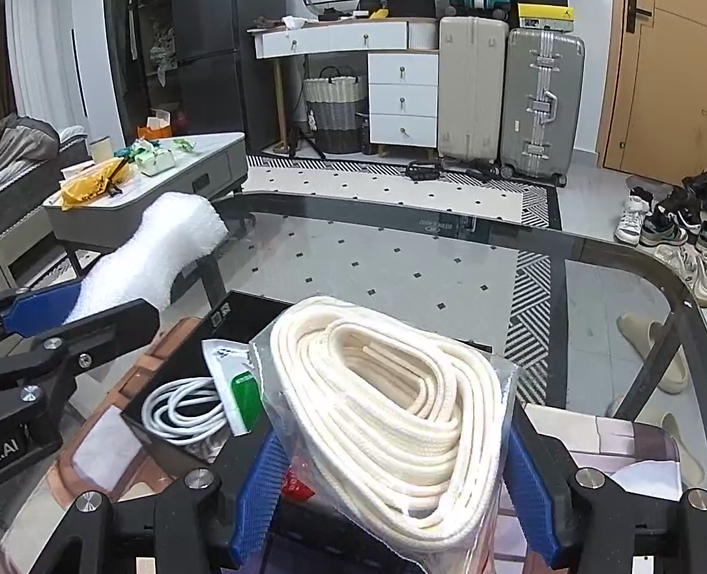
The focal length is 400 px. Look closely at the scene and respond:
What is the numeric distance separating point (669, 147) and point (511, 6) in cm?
122.8

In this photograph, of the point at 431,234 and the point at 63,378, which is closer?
the point at 63,378

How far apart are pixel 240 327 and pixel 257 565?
161 millimetres

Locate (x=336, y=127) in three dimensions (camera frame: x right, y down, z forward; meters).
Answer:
(-0.105, -0.861, 2.043)

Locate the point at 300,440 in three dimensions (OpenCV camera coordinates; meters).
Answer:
(-0.015, 0.041, 0.101)

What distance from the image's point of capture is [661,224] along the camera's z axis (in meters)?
1.183

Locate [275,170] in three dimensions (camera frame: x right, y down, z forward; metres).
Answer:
(-0.410, -0.605, 1.998)

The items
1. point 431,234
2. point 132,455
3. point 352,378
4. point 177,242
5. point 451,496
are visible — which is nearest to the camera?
point 451,496

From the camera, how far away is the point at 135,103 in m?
2.407

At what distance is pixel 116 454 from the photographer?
0.242m

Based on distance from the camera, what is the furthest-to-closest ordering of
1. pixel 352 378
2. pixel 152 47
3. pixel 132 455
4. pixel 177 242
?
pixel 152 47 → pixel 132 455 → pixel 177 242 → pixel 352 378

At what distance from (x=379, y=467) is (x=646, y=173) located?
253.1cm

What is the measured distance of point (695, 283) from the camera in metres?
0.932

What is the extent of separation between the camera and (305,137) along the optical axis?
2.270 m

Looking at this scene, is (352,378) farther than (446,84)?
No

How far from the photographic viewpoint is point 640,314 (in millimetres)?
361

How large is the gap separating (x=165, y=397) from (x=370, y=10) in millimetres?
2005

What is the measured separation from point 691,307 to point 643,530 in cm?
43.0

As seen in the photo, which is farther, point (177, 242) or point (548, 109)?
point (548, 109)

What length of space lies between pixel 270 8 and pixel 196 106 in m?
0.751

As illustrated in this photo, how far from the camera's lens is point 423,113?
1.780 m

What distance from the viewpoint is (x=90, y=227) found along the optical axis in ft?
3.304

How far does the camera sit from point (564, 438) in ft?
0.762
